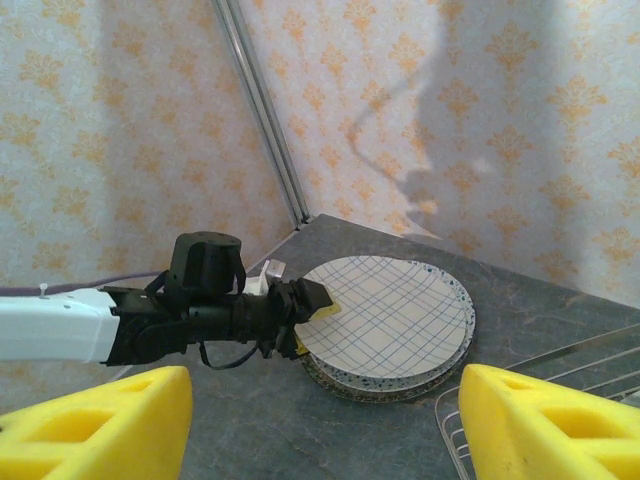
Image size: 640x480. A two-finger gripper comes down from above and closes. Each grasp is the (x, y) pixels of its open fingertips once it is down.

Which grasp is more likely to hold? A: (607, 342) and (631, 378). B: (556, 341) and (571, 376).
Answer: B

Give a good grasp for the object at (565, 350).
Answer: [[551, 345], [562, 376]]

